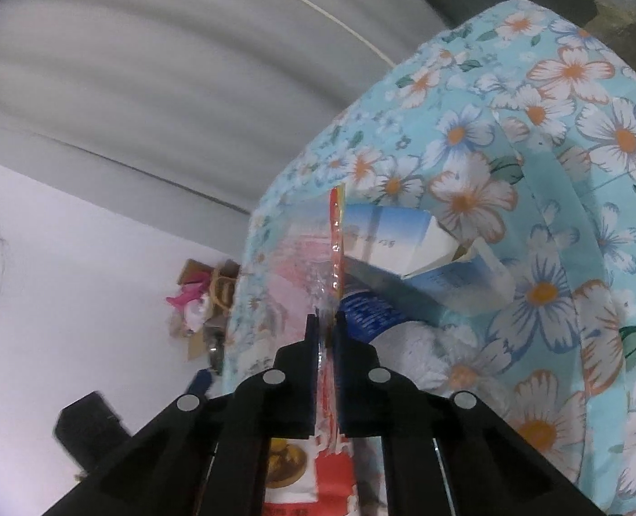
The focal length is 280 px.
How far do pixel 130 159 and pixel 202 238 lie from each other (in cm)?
57.4

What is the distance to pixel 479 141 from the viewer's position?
16.1 cm

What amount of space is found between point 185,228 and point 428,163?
131.6 centimetres

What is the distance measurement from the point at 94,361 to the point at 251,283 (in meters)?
1.495

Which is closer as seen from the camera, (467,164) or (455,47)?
(467,164)

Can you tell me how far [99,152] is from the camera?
1003 millimetres

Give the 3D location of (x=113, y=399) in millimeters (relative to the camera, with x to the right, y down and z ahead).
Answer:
(-1194, 817, 1136)

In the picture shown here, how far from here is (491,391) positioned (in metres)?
0.112

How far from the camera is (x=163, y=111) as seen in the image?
3.114 feet

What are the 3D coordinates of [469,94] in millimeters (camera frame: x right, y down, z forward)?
(123, -135, 175)

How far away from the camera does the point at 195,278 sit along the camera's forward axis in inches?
53.28

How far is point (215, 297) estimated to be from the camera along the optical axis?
1.204 metres

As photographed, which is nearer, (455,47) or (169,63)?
(455,47)

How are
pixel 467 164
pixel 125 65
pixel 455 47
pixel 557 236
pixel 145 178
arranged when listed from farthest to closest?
pixel 145 178 → pixel 125 65 → pixel 455 47 → pixel 467 164 → pixel 557 236

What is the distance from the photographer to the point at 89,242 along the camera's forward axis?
1157mm

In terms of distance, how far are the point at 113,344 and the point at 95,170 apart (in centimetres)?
96.9

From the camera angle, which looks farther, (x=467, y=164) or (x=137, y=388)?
(x=137, y=388)

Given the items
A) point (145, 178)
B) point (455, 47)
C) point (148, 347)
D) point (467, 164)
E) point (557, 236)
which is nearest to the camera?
point (557, 236)

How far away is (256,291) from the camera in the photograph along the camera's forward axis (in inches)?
15.74

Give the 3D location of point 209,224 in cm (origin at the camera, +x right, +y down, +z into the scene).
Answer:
(-56.4, -17.4, 136.1)

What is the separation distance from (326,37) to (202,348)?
4.755 ft

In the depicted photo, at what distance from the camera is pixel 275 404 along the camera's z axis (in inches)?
2.85
